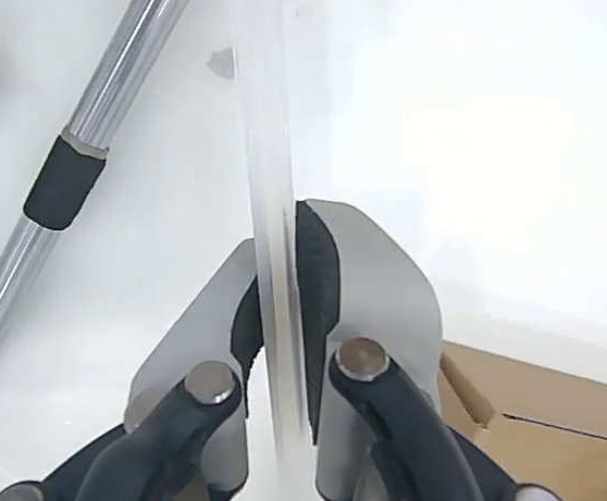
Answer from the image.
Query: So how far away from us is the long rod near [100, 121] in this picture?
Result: about 19.0 cm
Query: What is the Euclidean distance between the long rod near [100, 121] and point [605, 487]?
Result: about 30.7 cm
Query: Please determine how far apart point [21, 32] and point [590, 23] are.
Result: about 22.6 cm
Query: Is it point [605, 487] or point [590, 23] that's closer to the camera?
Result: point [590, 23]
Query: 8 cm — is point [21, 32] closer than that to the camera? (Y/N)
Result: N
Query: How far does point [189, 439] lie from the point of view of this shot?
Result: about 7.8 cm
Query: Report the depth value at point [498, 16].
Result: about 19.8 cm
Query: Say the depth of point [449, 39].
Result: about 20.0 cm
